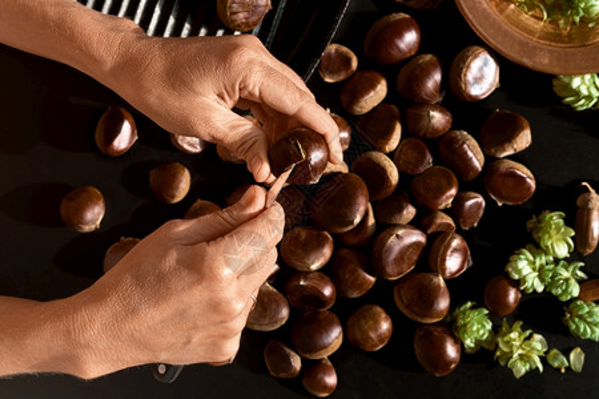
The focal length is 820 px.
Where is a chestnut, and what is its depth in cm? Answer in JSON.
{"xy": [340, 202], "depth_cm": 39.2}
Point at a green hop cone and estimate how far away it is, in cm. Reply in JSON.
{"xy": [473, 327], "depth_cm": 40.2}
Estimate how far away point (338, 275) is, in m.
0.41
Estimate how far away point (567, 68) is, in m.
0.38
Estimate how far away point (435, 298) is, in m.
0.40
